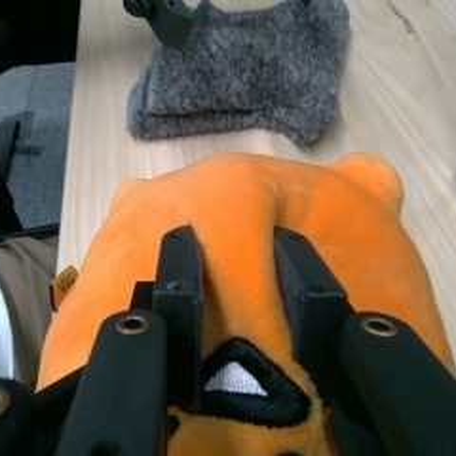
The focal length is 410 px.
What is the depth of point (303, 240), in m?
0.092
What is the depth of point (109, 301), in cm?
9.6
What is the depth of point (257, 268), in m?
0.088
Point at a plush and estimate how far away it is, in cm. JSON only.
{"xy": [242, 194], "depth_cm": 10.4}
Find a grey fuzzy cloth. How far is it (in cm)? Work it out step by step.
Pixel: (253, 75)
Opposite edges: (149, 64), (338, 73)
Size in the image = √((338 − 149)² + (73 − 64)²) = 189 px
Real size ≈ 12.5 cm
Depth = focal length × real size ÷ size in the image = 410 × 12.5 ÷ 189 = 27.1 cm
